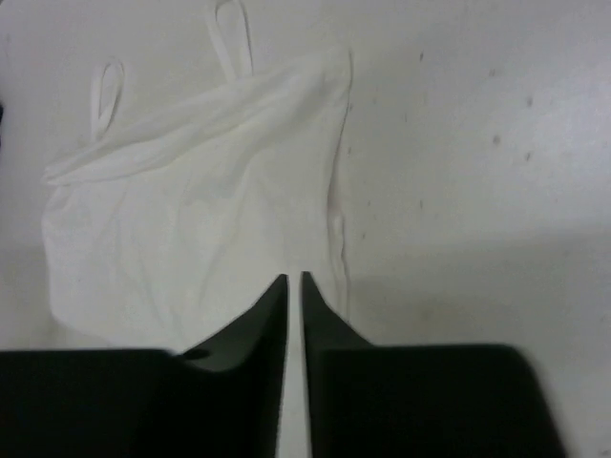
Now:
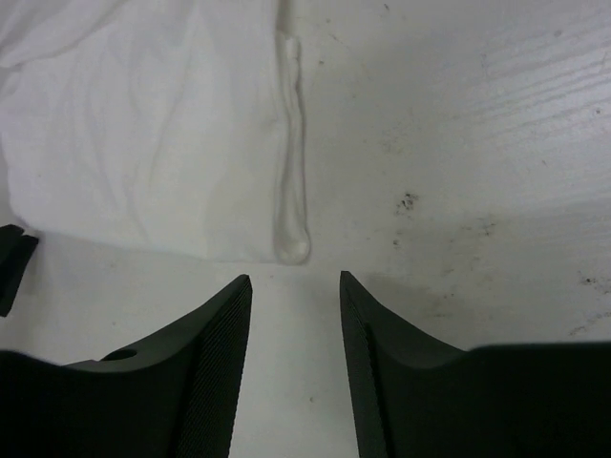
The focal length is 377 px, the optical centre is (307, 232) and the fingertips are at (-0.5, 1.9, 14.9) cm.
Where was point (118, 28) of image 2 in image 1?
[170, 173]
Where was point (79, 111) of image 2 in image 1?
[127, 233]
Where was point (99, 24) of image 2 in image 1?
[151, 166]
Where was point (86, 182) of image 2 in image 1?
[130, 294]
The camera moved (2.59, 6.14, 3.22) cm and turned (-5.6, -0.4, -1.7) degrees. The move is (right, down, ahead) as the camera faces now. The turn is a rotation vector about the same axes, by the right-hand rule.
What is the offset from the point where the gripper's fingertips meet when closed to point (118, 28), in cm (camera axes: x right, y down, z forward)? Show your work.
Same point in image 1: (170, 173)
Lens distortion: small
Without the rotation = (170, 173) rotated by (5.6, 0.4, 1.7) degrees = (173, 131)
Parallax in y = 131 - 28 = 103 px
Pixels from centre = 131 - 232 = -101 px
Depth = (focal length * move down - pixels from centre * move ahead) / parallax = (377 * 6.14 - (-101) * 3.22) / 103 = (2314.78 - (-325.22)) / 103 = 2640 / 103 = 25.6 cm
Right of the camera ≈ -13.0 cm
Down from the camera ≈ -14.1 cm
From the fingertips = (right, down, depth) - fingertips = (-13.0, -14.1, 25.6) - (-0.5, 1.9, 14.9) = (-12.5, -16.0, 10.7) cm
Between the fingers? no
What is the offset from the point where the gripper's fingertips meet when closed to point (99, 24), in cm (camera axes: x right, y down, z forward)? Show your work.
Same point in image 1: (151, 166)
Lens distortion: small
Without the rotation = (151, 166) rotated by (5.6, 0.4, 1.7) degrees = (153, 123)
Parallax in y = 123 - 24 = 99 px
Pixels from centre = 123 - 232 = -109 px
Depth = (focal length * move down - pixels from centre * move ahead) / parallax = (377 * 6.14 - (-109) * 3.22) / 99 = (2314.78 - (-350.98)) / 99 = 2665.76 / 99 = 26.9 cm
Right of the camera ≈ -15.0 cm
Down from the camera ≈ -15.1 cm
From the fingertips = (right, down, depth) - fingertips = (-15.0, -15.1, 26.9) - (-0.5, 1.9, 14.9) = (-14.5, -17.0, 12.0) cm
Between the fingers? no
